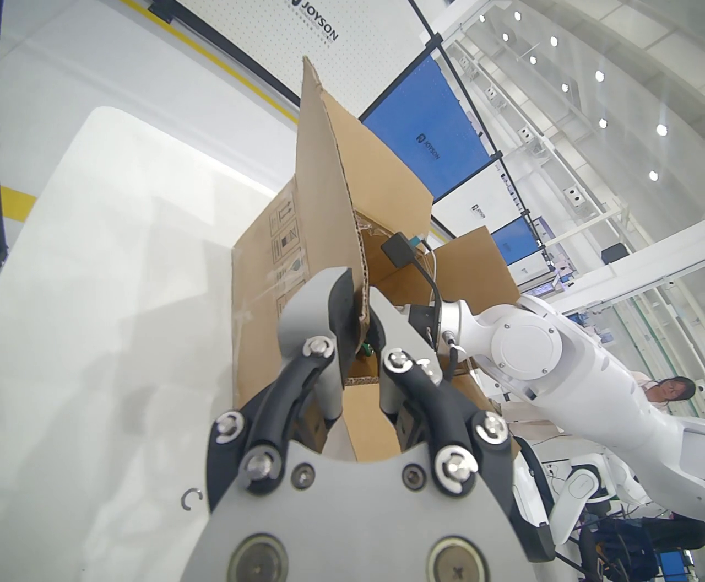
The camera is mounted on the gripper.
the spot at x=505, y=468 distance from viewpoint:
0.2 feet
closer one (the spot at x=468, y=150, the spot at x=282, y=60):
the spot at x=282, y=60
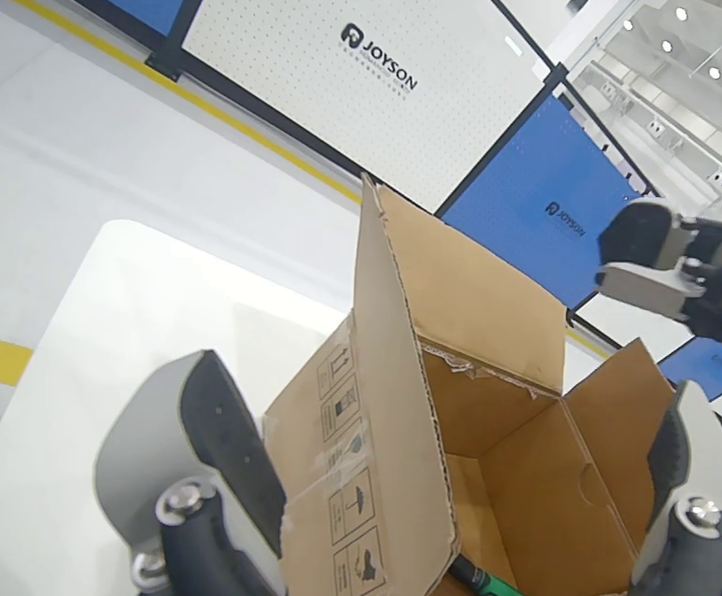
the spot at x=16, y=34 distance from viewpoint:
6.3 feet
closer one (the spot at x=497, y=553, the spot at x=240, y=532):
the spot at x=240, y=532
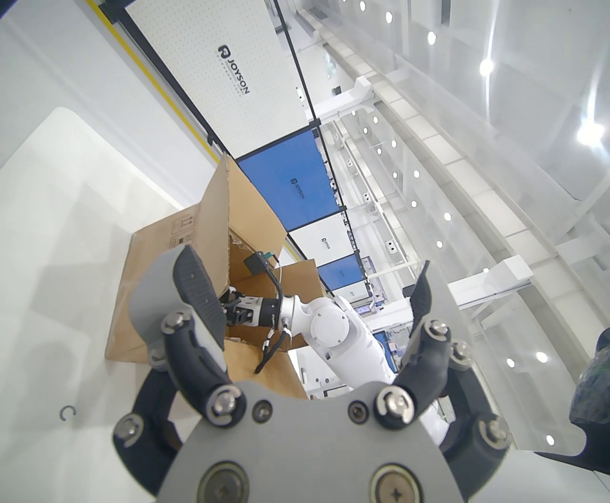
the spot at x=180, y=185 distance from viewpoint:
5.4 feet
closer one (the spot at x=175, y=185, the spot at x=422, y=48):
the spot at x=175, y=185
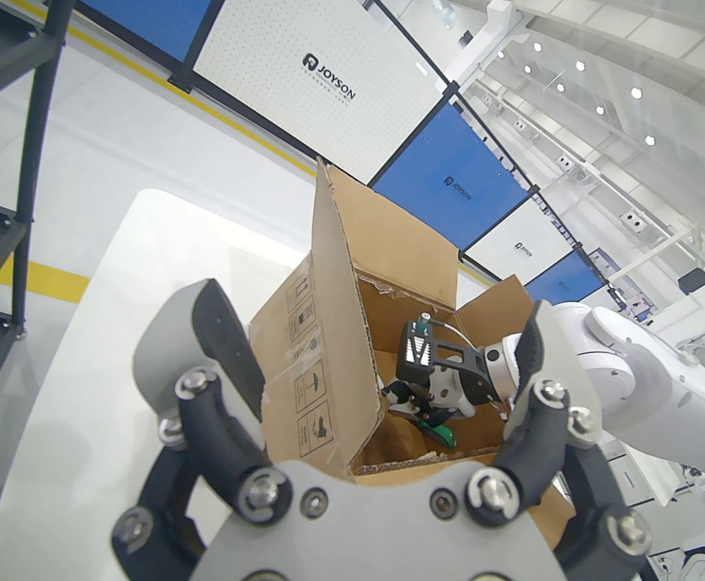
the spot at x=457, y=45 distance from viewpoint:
18.3 feet
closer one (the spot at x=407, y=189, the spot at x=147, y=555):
the spot at x=147, y=555
